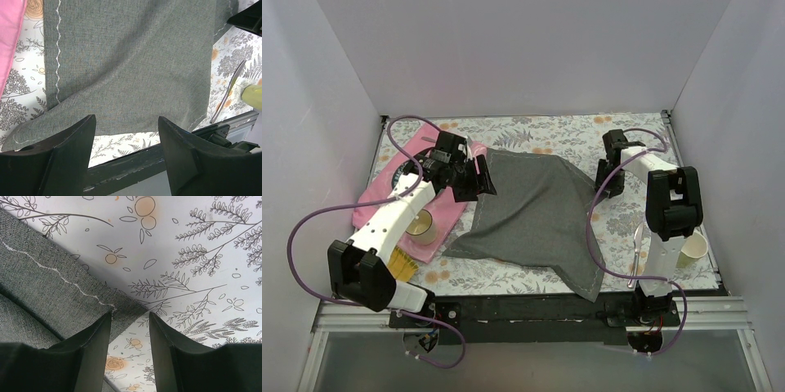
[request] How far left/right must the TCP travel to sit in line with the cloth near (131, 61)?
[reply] right 0.3 inches
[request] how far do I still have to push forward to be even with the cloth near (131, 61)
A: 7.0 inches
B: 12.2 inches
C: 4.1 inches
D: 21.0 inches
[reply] A
